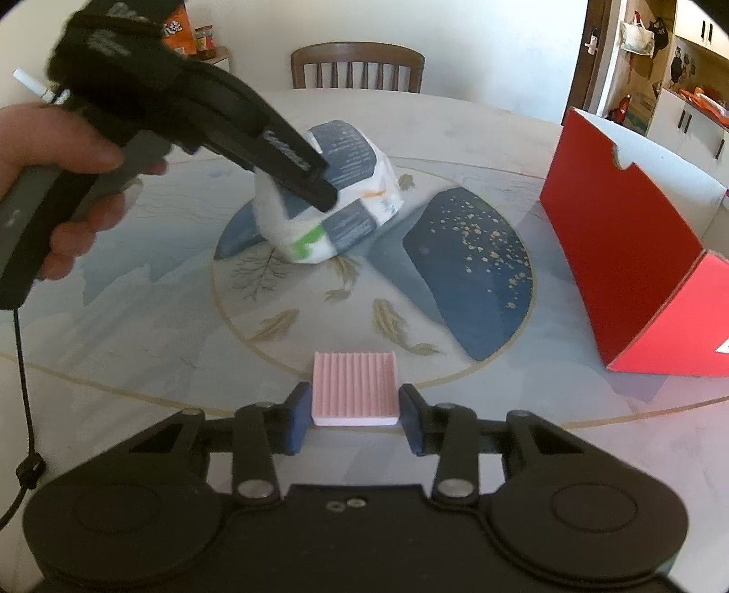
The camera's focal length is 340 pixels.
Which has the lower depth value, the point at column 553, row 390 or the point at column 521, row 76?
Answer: the point at column 553, row 390
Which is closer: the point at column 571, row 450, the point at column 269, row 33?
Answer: the point at column 571, row 450
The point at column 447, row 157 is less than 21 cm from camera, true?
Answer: no
